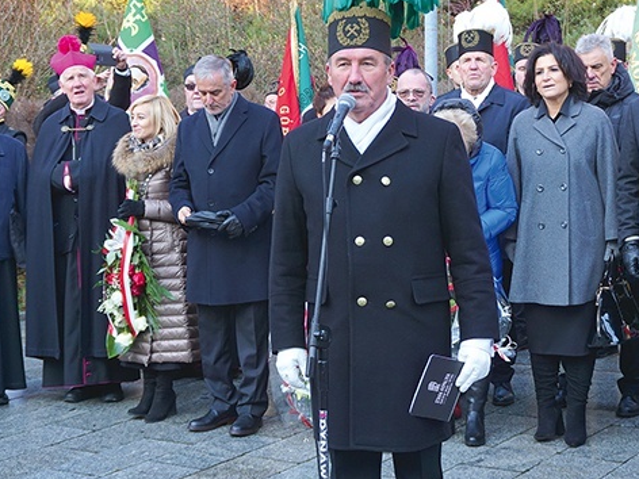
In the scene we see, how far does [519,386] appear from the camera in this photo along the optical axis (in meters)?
7.60

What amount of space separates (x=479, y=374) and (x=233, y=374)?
3382 millimetres

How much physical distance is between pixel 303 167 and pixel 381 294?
1.58 feet

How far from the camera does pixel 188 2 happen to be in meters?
21.2

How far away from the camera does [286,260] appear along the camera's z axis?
408 centimetres

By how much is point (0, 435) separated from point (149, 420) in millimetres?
833

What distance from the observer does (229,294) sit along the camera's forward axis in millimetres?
6737

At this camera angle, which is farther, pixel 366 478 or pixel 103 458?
pixel 103 458

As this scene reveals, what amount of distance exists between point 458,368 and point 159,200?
3.48 m

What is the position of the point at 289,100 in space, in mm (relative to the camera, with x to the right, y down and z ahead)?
(-259, -1182, 10500)

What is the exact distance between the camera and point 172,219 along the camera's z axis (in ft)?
23.0

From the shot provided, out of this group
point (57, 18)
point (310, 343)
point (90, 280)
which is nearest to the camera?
point (310, 343)

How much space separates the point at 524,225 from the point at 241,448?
1862 mm

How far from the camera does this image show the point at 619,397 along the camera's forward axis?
7196 millimetres

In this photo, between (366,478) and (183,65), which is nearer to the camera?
(366,478)

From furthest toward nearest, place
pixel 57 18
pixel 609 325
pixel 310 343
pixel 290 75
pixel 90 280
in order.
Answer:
pixel 57 18 → pixel 290 75 → pixel 90 280 → pixel 609 325 → pixel 310 343

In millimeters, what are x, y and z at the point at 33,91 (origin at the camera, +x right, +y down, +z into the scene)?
(-3949, -2045, 17016)

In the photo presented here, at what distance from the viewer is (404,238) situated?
390 cm

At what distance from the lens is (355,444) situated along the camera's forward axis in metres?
3.97

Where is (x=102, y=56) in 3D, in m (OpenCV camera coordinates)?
(-1.45, -1.23, 8.24)

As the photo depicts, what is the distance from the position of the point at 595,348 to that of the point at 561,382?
1083mm

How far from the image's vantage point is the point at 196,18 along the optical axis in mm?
20330

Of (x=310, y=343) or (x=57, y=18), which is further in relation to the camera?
(x=57, y=18)
